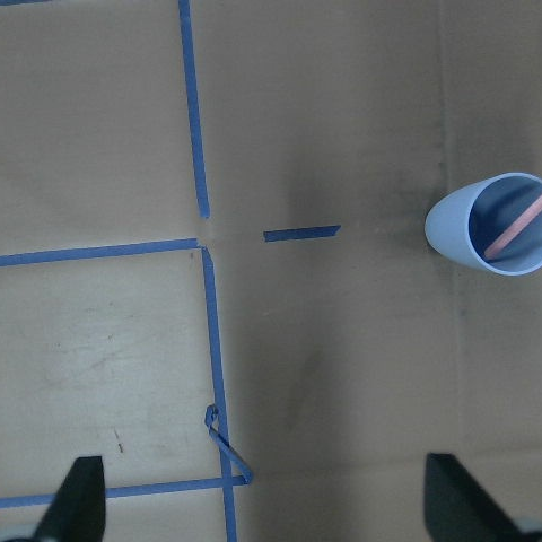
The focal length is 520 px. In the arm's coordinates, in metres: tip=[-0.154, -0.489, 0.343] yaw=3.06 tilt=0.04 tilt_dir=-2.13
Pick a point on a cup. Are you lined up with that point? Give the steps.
Cup: pixel (523, 229)
Where the gripper would land: (233, 306)
Error right in the image ~ 0.241 m
Error up in the image ~ 0.071 m
Image right, in the arm's axes = (cos(yaw), sin(yaw)) = (cos(3.06), sin(3.06)) = (-0.997, 0.082)
Image up, in the arm's axes = (-sin(yaw), cos(yaw)) = (-0.082, -0.997)
Move = error right * image right + error up * image up = 0.241 * (-0.997, 0.082) + 0.071 * (-0.082, -0.997) = (-0.246, -0.051) m
Target = tip + move = (-0.154, -0.489) + (-0.246, -0.051) = (-0.400, -0.540) m
Distance to move = sqrt((-0.246)**2 + (-0.051)**2) = 0.251 m
Lined up (within 0.02 m)? 0.251 >= 0.02, so no
